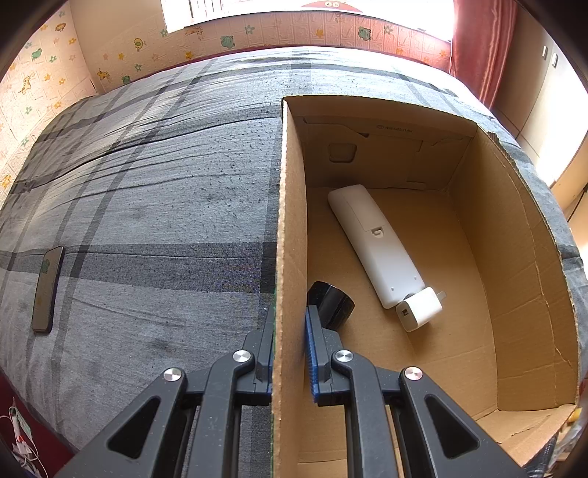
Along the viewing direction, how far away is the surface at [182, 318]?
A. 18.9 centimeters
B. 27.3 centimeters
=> A. 18.9 centimeters
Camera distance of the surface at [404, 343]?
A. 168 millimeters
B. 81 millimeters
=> A. 168 millimeters
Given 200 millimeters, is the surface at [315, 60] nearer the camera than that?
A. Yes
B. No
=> B. No
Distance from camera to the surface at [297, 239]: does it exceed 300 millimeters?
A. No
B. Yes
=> A. No
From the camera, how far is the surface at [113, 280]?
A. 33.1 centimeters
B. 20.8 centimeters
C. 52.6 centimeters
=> B. 20.8 centimeters
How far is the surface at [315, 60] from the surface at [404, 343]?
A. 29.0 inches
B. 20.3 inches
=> A. 29.0 inches
